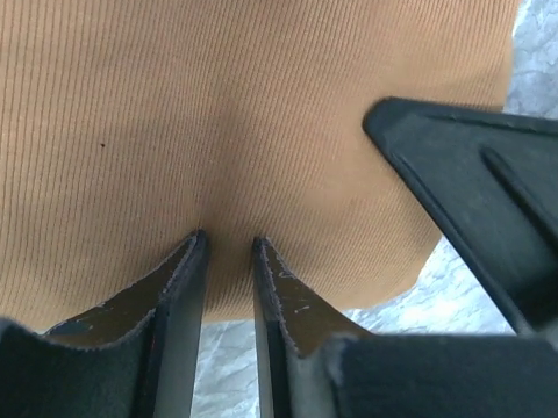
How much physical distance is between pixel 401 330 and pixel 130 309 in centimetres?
22.4

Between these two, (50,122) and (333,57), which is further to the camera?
(333,57)

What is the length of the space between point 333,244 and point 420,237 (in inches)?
1.54

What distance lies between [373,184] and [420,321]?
5.91 inches

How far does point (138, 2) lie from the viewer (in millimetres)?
113

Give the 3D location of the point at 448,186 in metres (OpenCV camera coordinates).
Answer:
(0.052, -0.007, 0.143)

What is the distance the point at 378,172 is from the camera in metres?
0.166

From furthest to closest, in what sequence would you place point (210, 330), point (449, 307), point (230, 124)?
point (449, 307) → point (210, 330) → point (230, 124)

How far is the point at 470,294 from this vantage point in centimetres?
30.1

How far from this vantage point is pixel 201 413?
0.720 feet

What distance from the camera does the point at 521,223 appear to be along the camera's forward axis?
0.451 ft

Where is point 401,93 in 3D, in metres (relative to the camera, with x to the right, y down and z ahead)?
(0.042, -0.040, 0.157)

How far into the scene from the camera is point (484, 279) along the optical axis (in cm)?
13.6

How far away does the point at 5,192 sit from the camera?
0.116 meters

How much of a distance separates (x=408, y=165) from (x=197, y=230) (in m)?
0.071

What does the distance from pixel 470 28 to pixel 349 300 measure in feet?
0.359

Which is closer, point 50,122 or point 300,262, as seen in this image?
point 50,122

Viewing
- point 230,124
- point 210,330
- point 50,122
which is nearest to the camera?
point 50,122

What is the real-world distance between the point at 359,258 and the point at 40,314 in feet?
0.372

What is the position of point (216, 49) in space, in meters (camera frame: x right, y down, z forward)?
(-0.018, -0.046, 0.127)

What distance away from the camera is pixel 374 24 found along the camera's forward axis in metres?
0.142

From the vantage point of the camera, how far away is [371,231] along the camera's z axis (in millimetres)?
174
